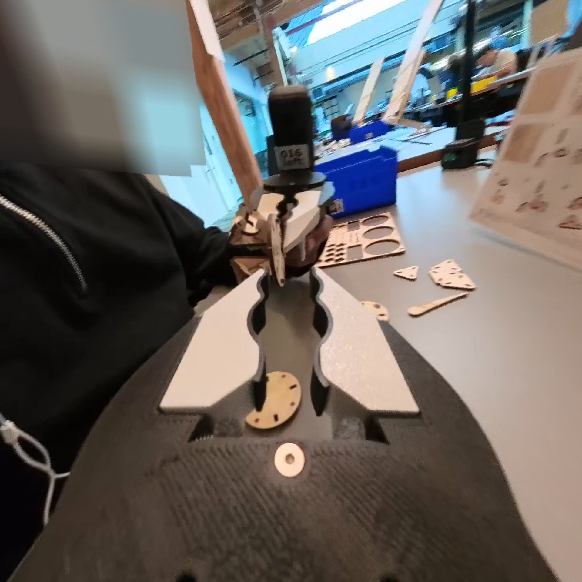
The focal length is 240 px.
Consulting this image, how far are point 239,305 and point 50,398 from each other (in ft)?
0.70

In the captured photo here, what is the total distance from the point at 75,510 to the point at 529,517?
179 mm

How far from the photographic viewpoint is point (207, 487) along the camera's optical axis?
46mm

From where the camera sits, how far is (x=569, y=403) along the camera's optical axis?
0.479ft

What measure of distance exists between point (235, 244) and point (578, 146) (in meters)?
0.32

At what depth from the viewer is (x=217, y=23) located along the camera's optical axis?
4.49 m

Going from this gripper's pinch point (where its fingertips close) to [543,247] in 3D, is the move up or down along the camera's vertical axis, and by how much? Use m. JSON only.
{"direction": "up", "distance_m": 0.031}

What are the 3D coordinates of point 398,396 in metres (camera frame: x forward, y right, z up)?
(0.066, 0.029, -0.029)

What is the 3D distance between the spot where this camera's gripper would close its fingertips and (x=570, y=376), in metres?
0.19

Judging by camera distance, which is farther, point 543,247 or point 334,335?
point 543,247

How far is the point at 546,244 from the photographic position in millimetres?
252

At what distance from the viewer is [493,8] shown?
12.524ft

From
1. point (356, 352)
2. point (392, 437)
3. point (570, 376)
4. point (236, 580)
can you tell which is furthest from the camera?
point (570, 376)

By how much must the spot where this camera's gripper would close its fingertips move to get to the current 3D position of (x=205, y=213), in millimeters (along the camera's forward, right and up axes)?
(4537, -1633, 1467)

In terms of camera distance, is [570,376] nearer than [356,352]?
No

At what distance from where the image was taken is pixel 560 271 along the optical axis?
233 millimetres

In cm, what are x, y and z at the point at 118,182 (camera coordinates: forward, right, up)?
(31.4, -22.3, 14.0)

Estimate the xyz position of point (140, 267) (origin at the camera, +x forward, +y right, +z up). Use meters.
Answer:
(0.308, -0.189, 0.030)

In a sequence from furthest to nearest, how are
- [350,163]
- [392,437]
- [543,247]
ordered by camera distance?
[350,163] > [543,247] > [392,437]

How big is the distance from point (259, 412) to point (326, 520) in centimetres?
17.1

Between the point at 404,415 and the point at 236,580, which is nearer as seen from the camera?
the point at 236,580

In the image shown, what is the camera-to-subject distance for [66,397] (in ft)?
0.67

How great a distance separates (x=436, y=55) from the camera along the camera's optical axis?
4.60 m

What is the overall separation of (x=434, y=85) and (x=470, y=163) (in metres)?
4.41

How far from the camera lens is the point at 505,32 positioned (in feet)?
12.19

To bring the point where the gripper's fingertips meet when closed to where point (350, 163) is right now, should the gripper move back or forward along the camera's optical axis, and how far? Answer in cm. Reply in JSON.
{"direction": "forward", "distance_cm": 52.6}

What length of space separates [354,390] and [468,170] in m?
0.71
